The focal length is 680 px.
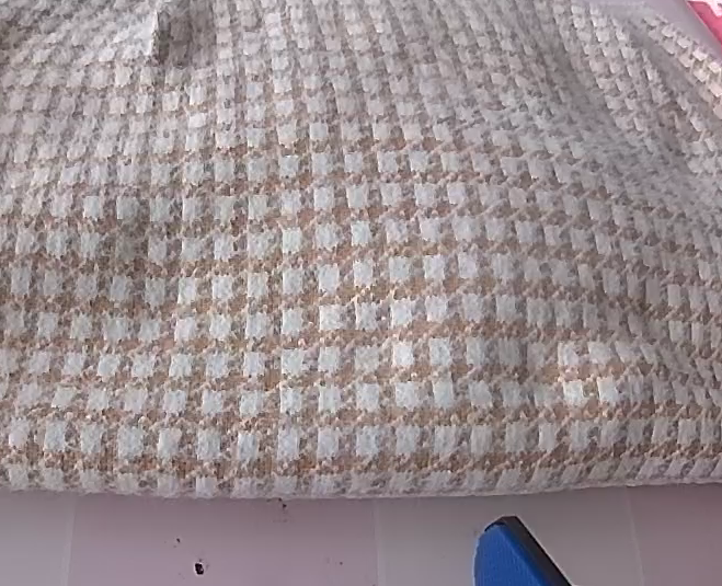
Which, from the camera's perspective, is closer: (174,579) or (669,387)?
(174,579)

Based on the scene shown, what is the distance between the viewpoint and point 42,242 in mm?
212

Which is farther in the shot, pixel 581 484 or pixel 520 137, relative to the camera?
pixel 520 137

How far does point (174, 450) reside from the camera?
0.189 m

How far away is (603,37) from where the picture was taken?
0.339 meters

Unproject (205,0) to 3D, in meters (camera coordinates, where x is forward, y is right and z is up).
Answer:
(0.294, -0.068, 0.140)

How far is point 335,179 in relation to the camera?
23.4cm

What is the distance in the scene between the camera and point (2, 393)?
19.1 cm

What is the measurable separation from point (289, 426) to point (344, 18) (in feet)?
0.619

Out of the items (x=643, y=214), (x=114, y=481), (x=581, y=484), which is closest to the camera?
(x=114, y=481)

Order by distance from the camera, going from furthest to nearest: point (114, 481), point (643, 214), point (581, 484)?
point (643, 214) > point (581, 484) > point (114, 481)

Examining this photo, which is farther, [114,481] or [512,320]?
[512,320]

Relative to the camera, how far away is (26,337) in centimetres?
20.5

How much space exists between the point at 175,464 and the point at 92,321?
59 millimetres

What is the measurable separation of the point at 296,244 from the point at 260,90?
2.76 inches

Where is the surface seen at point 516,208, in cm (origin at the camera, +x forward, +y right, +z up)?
(23.7, 5.6, 3.0)

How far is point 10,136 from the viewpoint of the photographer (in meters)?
0.236

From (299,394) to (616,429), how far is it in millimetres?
107

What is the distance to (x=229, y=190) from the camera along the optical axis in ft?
0.759

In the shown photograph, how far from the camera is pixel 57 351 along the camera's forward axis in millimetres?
205

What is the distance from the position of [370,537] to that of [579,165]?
0.522 ft

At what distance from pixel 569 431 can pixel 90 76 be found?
22.9 centimetres

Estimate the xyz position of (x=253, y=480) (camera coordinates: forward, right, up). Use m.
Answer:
(0.193, -0.031, -0.055)
